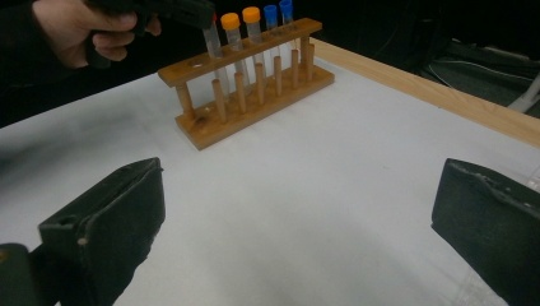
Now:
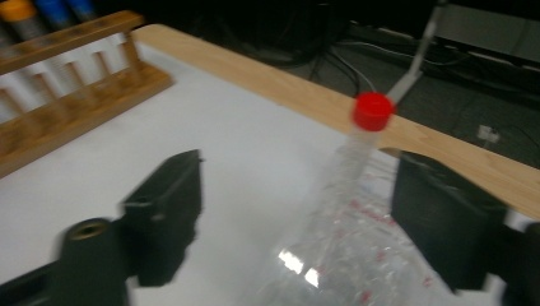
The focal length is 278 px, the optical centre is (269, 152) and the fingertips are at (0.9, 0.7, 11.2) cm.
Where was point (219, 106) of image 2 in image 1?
[381, 104]
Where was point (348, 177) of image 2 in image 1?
out of view
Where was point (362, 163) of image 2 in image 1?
out of view
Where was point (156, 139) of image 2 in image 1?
[331, 126]
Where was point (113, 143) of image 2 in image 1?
[296, 125]
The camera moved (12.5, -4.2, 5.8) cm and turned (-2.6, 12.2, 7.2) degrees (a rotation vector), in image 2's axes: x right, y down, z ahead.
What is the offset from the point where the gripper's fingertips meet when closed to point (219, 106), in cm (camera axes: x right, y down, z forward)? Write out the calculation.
In image 1: (381, 104)
Lens distortion: small
Corrected for the turn = (381, 104) rotated by (2.6, -12.2, -7.2) degrees = (310, 85)
Disparity in x = 310 - 219 = 91 px
Pixels from centre = 310 - 269 = 41 px
Depth = (focal length × move right - pixels from centre × move ahead) / disparity = (278 × 12.5 - 41 × 5.8) / 91 = (3475 - 237.8) / 91 = 3237.2 / 91 = 35.6 cm
Right of the camera = (x - centre x) × depth / focal length = (219 - 269) × 35.6 / 278 = -6.4 cm
Down from the camera = (y - centre y) × depth / focal length = (106 - 152) × 35.6 / 278 = -5.9 cm
Offset = (right, down, depth) - fingertips = (-6.4, -5.9, 35.6) - (0.9, 0.7, 11.2) = (-7.3, -6.6, 24.4) cm
Between the fingers? no
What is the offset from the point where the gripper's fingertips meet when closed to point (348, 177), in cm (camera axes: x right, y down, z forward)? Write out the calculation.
In image 1: out of view, so can't triangulate
Depth ≈ 18.0 cm
Right of the camera = (x - centre x) × depth / focal length = (348 - 269) × 18.0 / 278 = 5.1 cm
Down from the camera = (y - centre y) × depth / focal length = (177 - 152) × 18.0 / 278 = 1.6 cm
Offset = (right, down, depth) - fingertips = (5.1, 1.6, 18.0) - (0.9, 0.7, 11.2) = (4.2, 0.9, 6.8) cm
Between the fingers? no
